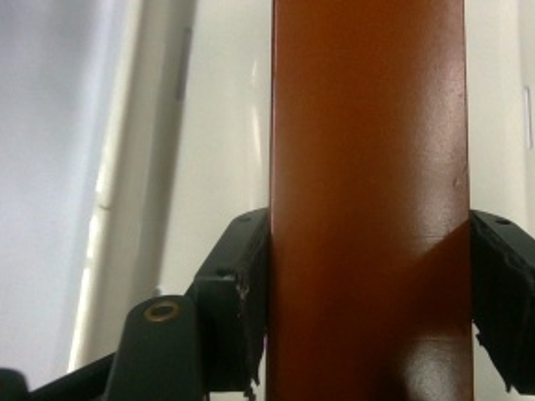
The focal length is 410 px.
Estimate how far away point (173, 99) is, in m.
0.170
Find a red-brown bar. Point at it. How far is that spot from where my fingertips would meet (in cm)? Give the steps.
Where the fingertips would meet: at (360, 246), depth ≈ 11.2 cm
Red-brown bar: at (370, 385), depth ≈ 7.9 cm
Forward = object depth - fingertip depth = 7.9 - 11.2 = -3.3 cm
Right of the fingertips ≈ -0.1 cm
Down from the fingertips ≈ 2.5 cm
Total distance = √(forward² + right² + down²) = √((-3.3)² + (-0.1)² + 2.5²) = 4.1 cm
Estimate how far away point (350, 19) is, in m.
0.083
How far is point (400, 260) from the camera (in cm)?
8.1
